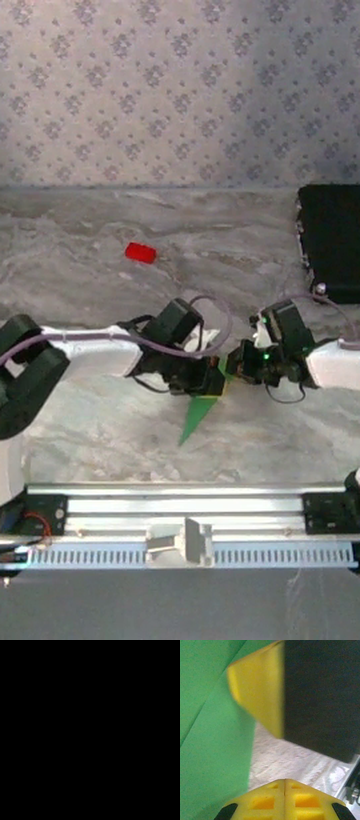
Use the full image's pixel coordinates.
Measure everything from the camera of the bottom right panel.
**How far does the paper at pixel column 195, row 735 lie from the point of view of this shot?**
Roughly 7.7 cm

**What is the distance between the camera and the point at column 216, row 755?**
Roughly 8.6 cm

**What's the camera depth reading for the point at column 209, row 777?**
Roughly 8.6 cm

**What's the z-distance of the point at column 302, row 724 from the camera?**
Roughly 5.6 cm

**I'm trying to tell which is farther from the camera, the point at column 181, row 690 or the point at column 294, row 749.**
The point at column 294, row 749

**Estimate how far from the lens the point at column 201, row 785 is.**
Roughly 8.4 cm

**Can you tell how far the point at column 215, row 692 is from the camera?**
Roughly 7.8 cm

